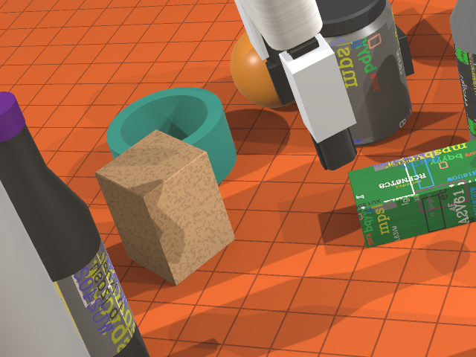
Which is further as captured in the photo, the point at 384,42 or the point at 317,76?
the point at 384,42

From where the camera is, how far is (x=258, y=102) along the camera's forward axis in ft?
3.474

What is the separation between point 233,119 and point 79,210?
336mm

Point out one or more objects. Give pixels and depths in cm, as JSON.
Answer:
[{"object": "box", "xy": [166, 205], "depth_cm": 88.6}]

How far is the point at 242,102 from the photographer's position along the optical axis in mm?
1102

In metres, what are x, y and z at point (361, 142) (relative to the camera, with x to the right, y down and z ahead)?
(0.100, -0.029, 0.992)

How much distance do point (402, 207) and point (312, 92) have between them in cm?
20.8

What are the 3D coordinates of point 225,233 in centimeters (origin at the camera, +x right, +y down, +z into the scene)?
(-0.9, 4.2, 93.6)

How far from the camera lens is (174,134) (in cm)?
107.0

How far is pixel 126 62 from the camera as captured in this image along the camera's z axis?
1.215 m

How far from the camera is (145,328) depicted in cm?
88.9

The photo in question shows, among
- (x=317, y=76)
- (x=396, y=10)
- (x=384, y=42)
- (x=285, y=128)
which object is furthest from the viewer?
(x=396, y=10)

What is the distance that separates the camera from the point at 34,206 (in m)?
0.747

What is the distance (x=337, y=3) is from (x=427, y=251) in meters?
0.210

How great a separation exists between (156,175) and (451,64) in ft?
1.040

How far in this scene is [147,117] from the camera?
1053mm

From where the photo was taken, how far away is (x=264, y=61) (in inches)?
40.67

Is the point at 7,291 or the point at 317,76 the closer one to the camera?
the point at 7,291
